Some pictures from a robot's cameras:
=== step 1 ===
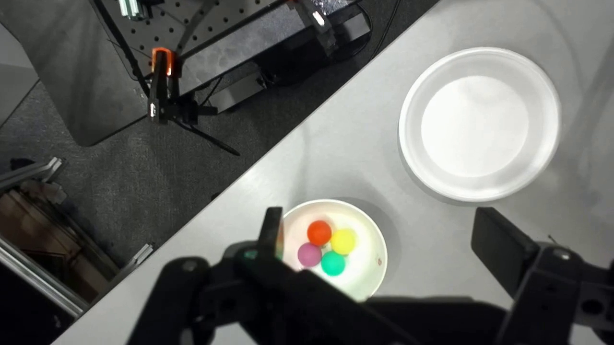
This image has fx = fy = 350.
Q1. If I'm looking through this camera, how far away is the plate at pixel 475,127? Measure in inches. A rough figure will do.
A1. 21 in

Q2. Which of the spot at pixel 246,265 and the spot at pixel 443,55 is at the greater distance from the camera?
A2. The spot at pixel 443,55

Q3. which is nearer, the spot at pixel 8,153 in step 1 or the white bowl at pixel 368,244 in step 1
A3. The white bowl at pixel 368,244 in step 1

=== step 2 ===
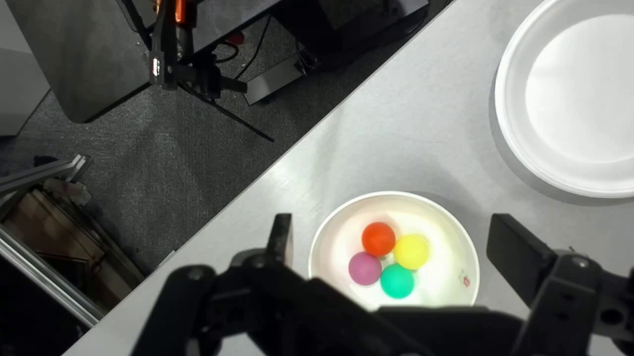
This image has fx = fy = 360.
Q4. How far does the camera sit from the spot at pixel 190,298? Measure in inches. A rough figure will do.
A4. 4 in

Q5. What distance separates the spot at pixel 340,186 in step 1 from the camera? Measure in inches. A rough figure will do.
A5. 23 in

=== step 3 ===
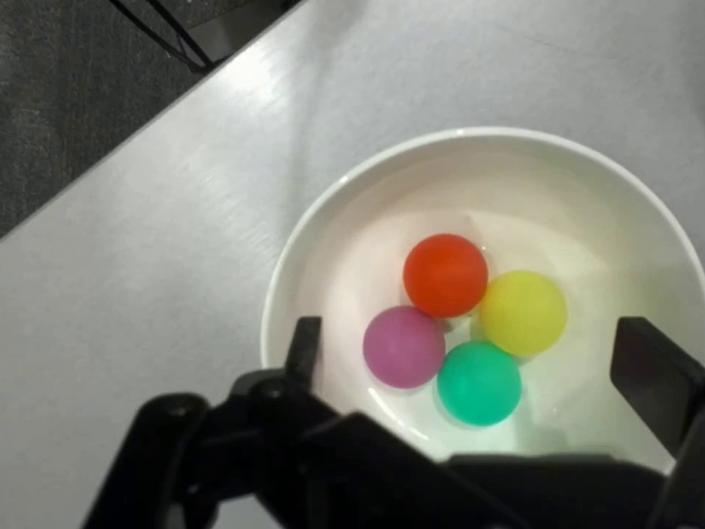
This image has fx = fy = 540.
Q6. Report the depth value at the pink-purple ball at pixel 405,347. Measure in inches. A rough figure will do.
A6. 10 in

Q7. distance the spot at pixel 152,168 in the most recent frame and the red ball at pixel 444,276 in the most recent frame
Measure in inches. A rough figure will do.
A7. 7 in

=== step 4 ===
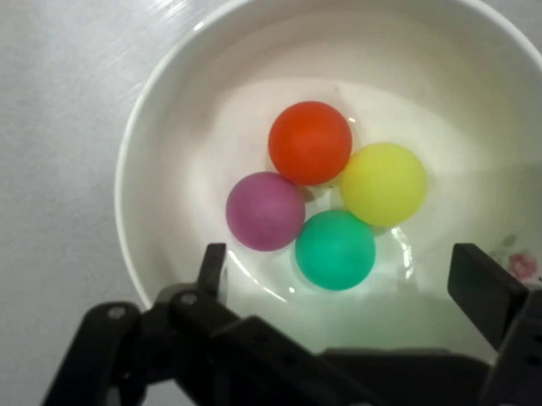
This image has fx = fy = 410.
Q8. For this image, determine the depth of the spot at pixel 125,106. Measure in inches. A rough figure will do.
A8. 9 in

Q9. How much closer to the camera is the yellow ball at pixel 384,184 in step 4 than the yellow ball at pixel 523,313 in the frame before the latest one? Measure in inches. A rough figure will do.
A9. 2 in

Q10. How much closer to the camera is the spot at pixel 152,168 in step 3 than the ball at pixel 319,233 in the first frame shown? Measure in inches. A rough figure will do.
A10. 10 in

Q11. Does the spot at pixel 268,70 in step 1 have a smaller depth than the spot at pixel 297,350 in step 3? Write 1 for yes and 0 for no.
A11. 0

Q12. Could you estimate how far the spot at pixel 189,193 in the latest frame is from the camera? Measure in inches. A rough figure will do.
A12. 9 in

